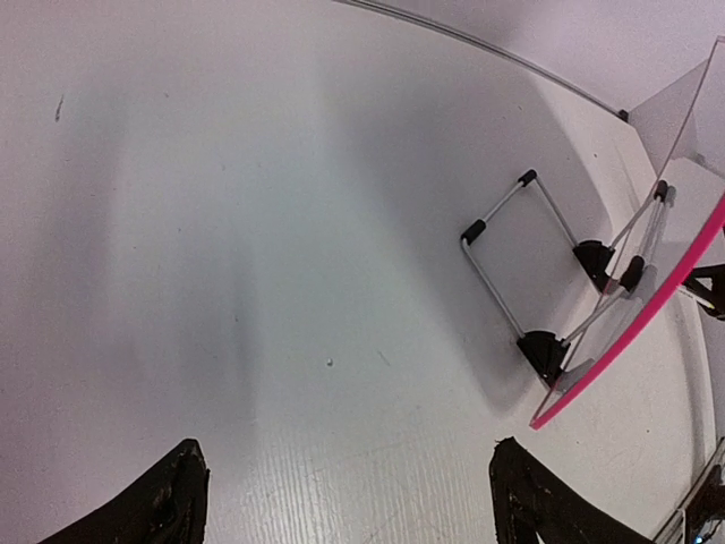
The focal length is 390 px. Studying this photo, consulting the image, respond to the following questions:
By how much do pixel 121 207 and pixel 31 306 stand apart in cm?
8.4

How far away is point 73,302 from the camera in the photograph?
0.182 meters

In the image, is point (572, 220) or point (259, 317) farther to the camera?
point (572, 220)

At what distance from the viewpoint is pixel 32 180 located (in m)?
0.188

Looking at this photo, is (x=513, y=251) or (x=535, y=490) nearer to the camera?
(x=535, y=490)

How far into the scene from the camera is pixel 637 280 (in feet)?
0.631

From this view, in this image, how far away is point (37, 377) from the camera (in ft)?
0.526

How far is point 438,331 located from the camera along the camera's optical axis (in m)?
0.275

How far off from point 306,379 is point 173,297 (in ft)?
0.305

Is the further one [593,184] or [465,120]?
[593,184]

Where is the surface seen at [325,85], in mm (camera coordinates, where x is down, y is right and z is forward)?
(-155, -24, 310)

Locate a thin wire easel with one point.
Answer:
(510, 261)

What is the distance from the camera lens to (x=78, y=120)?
0.212 meters

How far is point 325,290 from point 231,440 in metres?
0.111

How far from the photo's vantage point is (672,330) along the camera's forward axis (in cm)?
46.0

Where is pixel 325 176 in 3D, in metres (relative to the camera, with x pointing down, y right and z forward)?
(-0.065, -0.020, 0.279)

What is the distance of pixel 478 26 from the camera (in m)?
0.470

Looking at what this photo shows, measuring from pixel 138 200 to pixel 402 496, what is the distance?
258 mm
